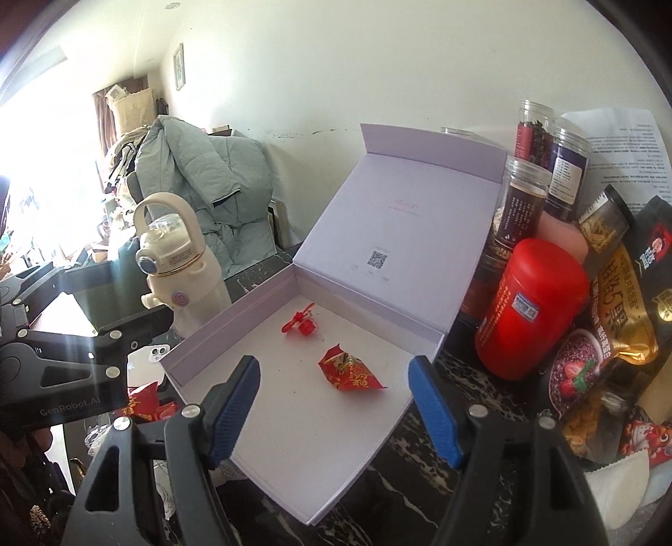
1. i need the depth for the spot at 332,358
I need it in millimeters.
270 mm or so.
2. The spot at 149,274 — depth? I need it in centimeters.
23.8 cm from the camera.
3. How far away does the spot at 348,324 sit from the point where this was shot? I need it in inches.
That's 13.5 in.
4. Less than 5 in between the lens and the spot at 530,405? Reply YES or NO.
NO.
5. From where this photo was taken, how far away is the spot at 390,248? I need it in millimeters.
Close to 309 mm.
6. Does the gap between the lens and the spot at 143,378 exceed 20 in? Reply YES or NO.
NO.
